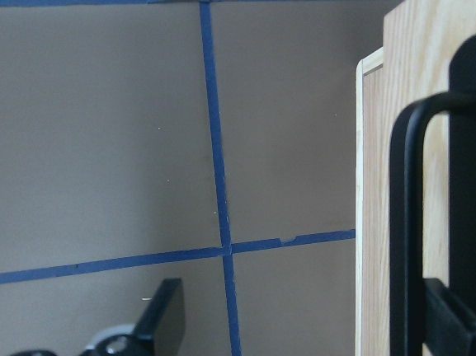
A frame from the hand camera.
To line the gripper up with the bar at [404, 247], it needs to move 36 mm to the right.
